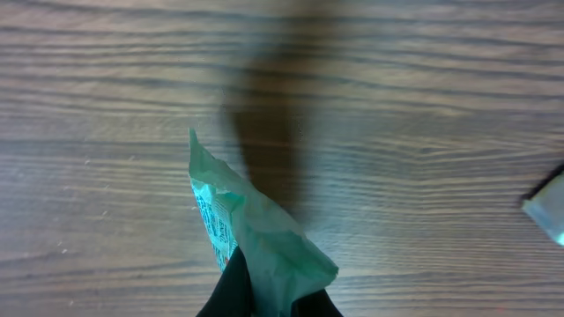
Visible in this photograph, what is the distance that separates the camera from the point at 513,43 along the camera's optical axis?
0.117 metres

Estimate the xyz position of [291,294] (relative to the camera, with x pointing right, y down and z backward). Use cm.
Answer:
(0.3, 3.0, -6.3)

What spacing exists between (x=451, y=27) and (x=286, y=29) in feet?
0.222

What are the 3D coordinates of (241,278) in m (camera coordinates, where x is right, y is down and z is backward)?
(-0.009, 0.030, -0.070)

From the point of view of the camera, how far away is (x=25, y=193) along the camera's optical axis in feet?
0.590

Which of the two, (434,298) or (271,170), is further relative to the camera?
(434,298)

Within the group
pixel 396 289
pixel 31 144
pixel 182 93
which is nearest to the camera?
pixel 182 93

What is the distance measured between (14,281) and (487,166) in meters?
0.343

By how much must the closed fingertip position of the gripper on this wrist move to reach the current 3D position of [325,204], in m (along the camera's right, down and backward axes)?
(0.027, -0.007, -0.070)

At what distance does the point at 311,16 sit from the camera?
4.66 inches

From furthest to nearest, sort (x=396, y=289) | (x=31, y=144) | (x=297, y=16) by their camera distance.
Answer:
(x=396, y=289) > (x=31, y=144) > (x=297, y=16)

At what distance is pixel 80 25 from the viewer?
0.127m

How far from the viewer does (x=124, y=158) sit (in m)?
0.160

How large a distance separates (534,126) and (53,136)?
0.246 metres

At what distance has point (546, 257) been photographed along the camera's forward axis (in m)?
0.171

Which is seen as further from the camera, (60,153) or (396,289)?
(396,289)

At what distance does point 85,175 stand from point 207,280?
0.355 ft

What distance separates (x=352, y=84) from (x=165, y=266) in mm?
176

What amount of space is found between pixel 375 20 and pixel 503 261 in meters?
0.166

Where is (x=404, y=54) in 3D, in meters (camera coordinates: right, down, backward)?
(0.054, -0.044, -0.122)

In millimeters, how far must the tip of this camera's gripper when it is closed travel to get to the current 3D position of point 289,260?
24

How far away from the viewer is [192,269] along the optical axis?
0.203 metres

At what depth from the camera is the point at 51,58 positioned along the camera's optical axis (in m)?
0.136

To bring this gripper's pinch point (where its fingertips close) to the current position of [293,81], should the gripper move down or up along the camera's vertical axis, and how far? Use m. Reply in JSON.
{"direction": "up", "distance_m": 0.070}

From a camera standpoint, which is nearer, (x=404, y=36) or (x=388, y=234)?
(x=404, y=36)

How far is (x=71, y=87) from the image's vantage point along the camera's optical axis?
0.142m

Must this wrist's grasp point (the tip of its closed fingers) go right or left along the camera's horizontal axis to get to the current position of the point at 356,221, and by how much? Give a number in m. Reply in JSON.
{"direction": "right", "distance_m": 0.046}
